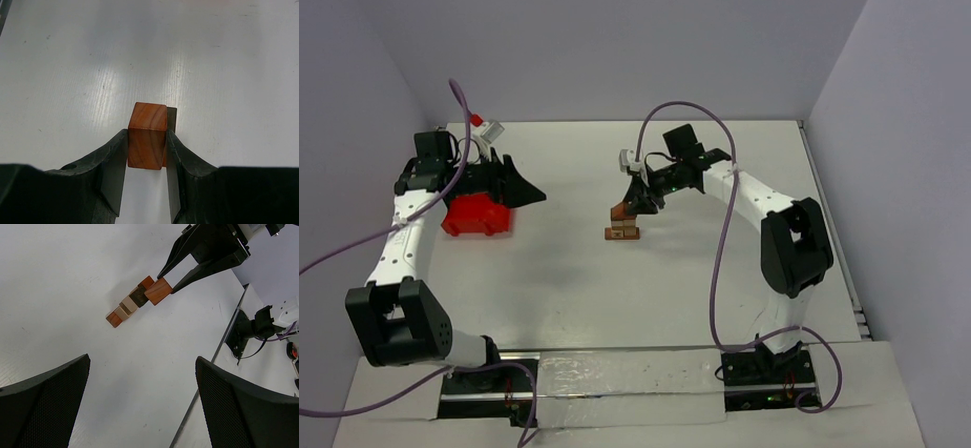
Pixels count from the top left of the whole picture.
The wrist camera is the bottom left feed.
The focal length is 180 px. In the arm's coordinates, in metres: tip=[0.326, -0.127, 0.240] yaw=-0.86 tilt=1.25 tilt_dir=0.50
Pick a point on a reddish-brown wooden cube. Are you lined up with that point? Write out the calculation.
Reddish-brown wooden cube: at (158, 291)
Spot straight below the gripper: (79, 378)
Error right in the picture ≈ 0.082 m
Error up in the picture ≈ 0.140 m
Picture right, in the arm's axes = (cos(yaw), sin(yaw)) = (cos(-0.86), sin(-0.86)) = (0.652, -0.758)
Picture up, in the arm's axes = (-sin(yaw), cos(yaw)) = (0.758, 0.652)
Move = error right × picture right + error up × picture up = 0.082 × (0.652, -0.758) + 0.140 × (0.758, 0.652) = (0.160, 0.029) m
Goal = tip + move = (0.326, -0.127) + (0.160, 0.029) = (0.486, -0.098) m
Length of the move = √(0.160² + 0.029²) = 0.163 m
Lined up (within 0.02 m)? 0.163 ≥ 0.02, so no
